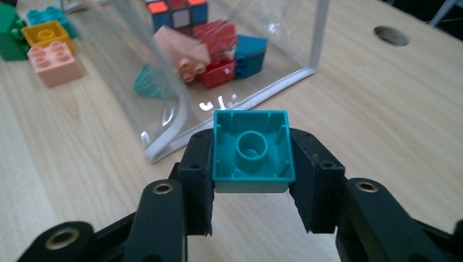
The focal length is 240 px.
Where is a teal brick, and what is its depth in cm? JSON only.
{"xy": [251, 151], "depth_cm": 10.3}
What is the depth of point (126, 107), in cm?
21.3
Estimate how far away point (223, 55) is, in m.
0.227
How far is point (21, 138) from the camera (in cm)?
18.6
